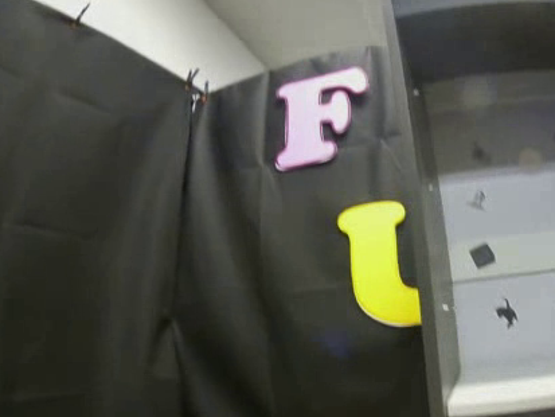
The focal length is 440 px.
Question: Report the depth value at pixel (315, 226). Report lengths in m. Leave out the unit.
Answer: 1.055

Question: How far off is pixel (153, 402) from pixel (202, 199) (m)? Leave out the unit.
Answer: 0.641

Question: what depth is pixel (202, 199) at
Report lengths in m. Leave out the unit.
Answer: 1.233

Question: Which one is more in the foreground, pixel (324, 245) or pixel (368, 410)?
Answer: pixel (368, 410)

